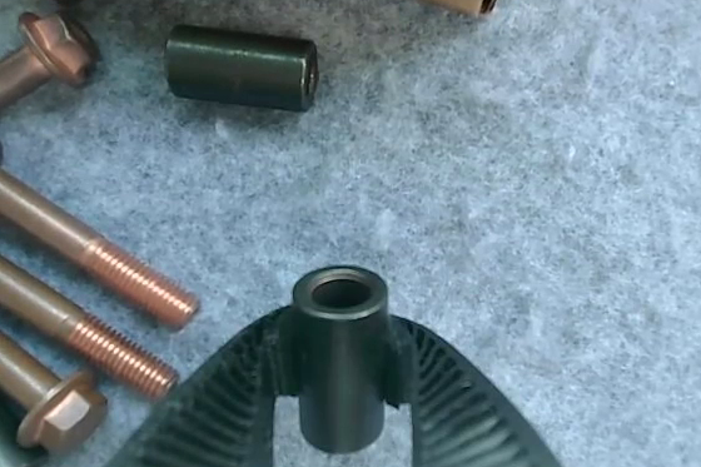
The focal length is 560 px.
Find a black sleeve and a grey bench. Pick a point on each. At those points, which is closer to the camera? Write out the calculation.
Black sleeve: pixel (338, 366), depth ≈ 10.7 cm
Grey bench: pixel (598, 174), depth ≈ 15.0 cm
Compare the depths: 10.7 < 15.0
Closer to the camera: black sleeve
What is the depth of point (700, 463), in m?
0.143
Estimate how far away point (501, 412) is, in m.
0.094
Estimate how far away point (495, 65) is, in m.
0.152
